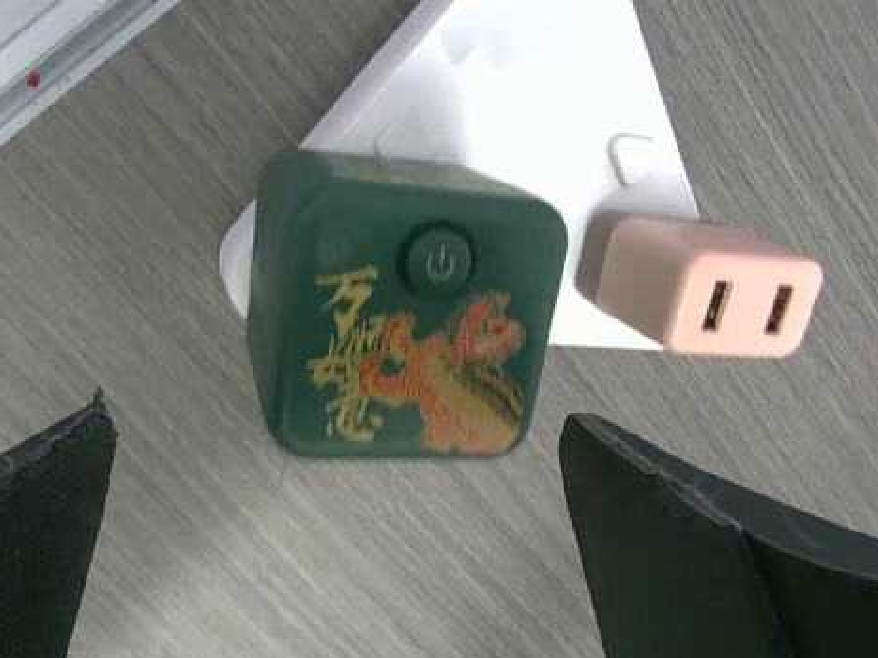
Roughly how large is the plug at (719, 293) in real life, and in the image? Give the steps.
True size ≈ 5.0 cm
Endpoints: (604, 262), (807, 317)
Size in the image = √((807 − 604)² + (317 − 262)²) = 210 px
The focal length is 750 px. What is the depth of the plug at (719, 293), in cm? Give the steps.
Distance = focal length × true size ÷ size in the image = 750 × 5.0 ÷ 210 = 17.9 cm
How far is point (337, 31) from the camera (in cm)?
22.6
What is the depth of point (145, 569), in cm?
23.1
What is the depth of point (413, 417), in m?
0.150
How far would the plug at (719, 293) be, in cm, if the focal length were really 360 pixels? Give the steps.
Distance = focal length × true size ÷ size in the image = 360 × 5.0 ÷ 210 = 8.6 cm
